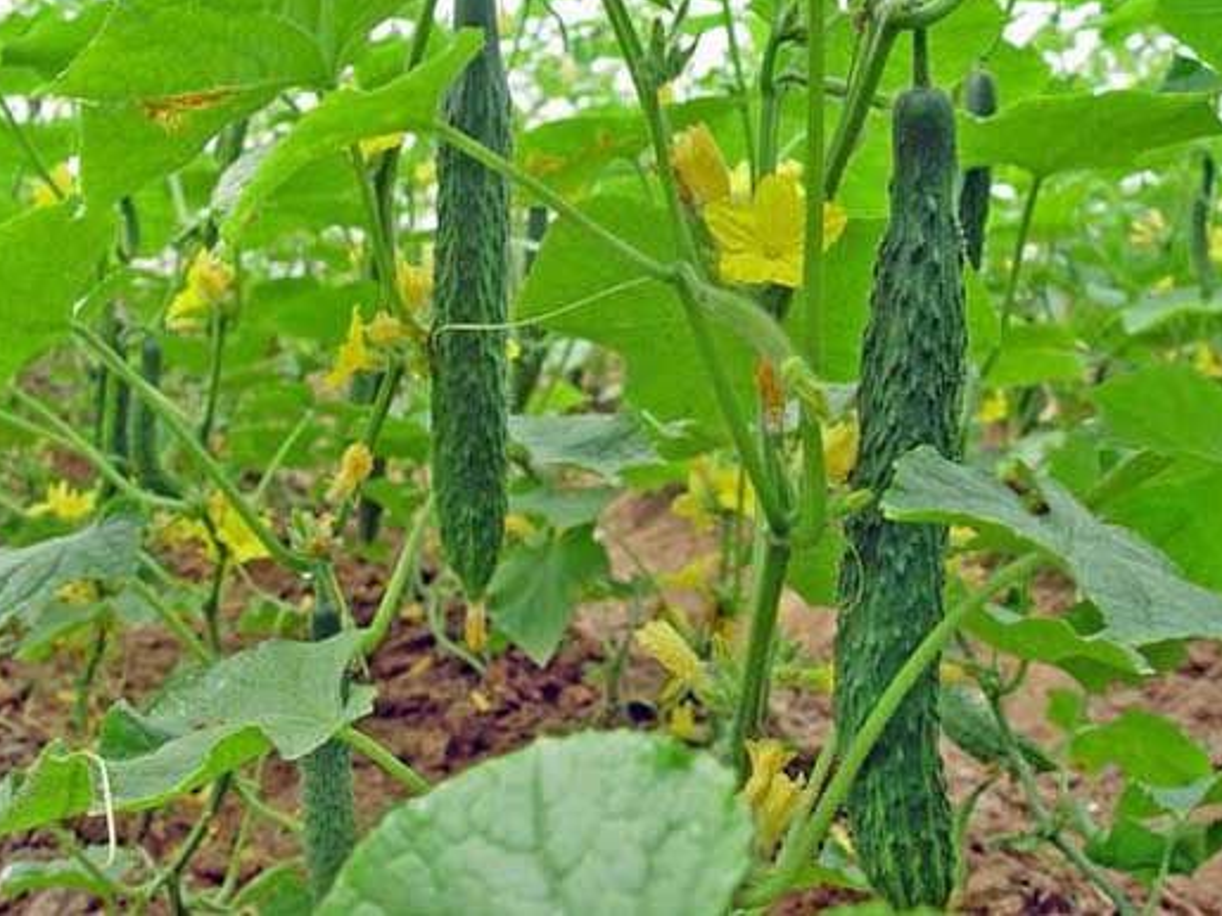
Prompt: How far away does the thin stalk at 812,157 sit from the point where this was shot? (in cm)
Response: 101.2cm

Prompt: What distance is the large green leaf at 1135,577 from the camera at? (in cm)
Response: 101.7cm

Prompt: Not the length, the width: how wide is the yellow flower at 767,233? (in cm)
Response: 5.3cm

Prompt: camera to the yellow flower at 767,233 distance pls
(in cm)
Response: 111.3cm

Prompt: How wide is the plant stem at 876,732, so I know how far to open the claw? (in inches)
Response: 0.3in

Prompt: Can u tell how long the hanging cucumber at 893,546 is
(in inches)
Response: 13.0in

